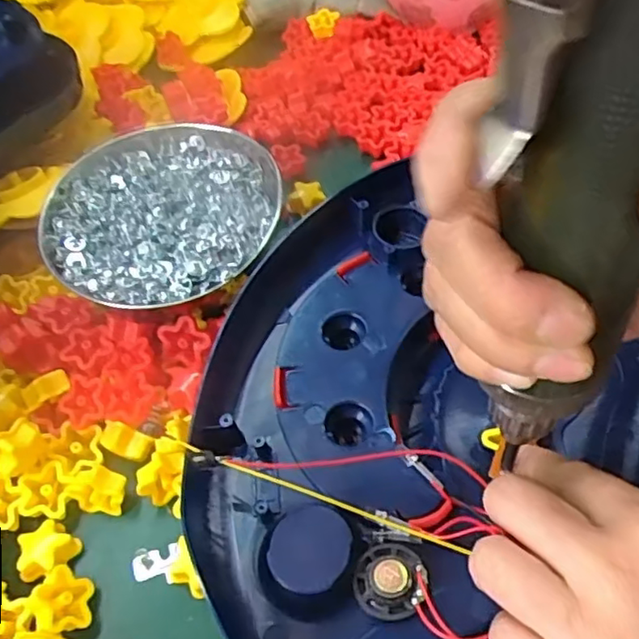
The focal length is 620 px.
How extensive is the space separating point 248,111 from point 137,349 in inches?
8.31

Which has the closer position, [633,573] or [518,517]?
[633,573]

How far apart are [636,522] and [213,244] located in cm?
22.4

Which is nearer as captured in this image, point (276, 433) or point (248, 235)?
point (276, 433)

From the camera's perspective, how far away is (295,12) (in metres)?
0.508

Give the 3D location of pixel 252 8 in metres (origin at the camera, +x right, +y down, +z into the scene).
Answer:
(-0.053, -0.245, 0.491)

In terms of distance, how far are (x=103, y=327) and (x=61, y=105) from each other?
0.179m

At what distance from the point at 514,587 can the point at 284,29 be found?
451 mm

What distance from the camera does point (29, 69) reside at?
397 millimetres

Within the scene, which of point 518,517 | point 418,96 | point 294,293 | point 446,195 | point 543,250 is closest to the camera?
point 446,195

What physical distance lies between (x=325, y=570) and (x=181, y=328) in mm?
142

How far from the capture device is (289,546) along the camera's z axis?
0.775ft

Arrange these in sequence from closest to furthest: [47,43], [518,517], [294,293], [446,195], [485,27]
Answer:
[446,195] → [518,517] → [294,293] → [47,43] → [485,27]

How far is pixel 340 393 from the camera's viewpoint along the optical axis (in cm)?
28.4

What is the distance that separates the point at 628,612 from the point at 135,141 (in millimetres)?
338

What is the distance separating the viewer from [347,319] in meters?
0.314

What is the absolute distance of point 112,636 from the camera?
0.260 metres

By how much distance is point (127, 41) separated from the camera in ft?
1.608

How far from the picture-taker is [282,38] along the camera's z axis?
49.5 cm

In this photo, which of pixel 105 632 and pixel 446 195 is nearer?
pixel 446 195

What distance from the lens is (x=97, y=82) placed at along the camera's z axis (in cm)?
47.0

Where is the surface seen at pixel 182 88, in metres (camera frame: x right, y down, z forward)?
(-0.093, -0.157, 0.424)

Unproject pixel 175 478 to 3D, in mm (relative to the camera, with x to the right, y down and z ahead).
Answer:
(-66, 73, 286)
